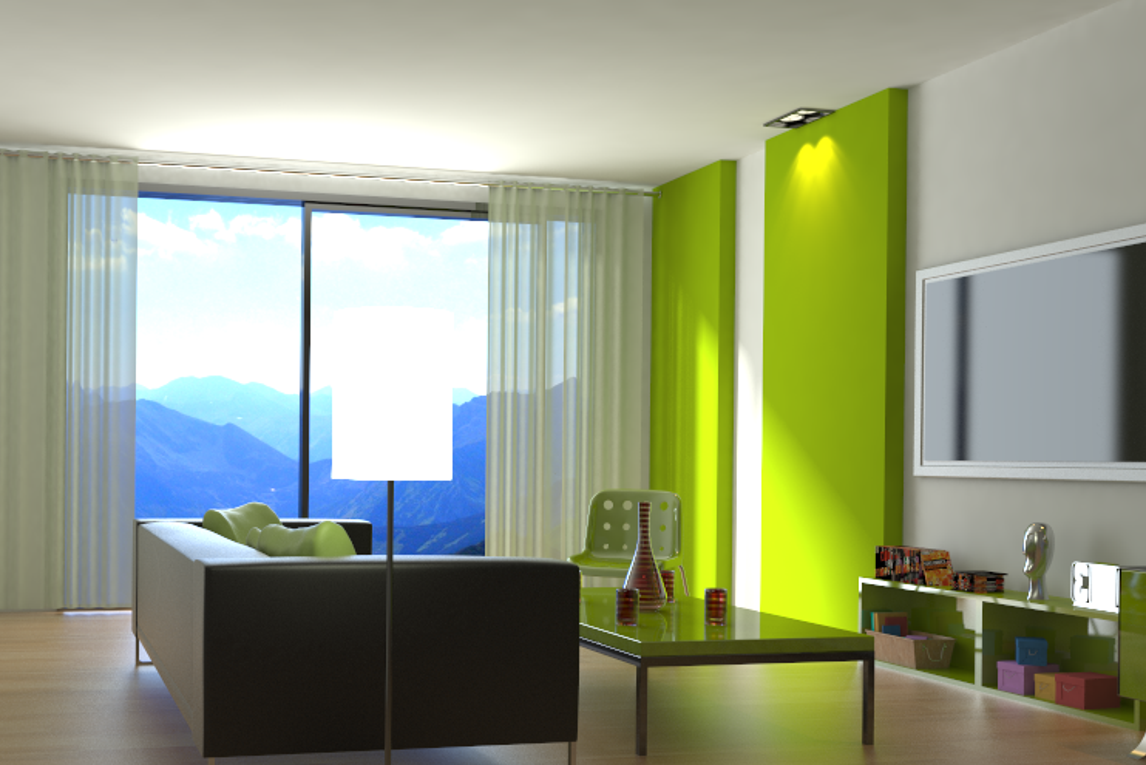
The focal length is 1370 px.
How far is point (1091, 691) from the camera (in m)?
4.944
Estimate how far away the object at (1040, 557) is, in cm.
530.3
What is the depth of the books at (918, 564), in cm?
600.2
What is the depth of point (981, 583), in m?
5.567
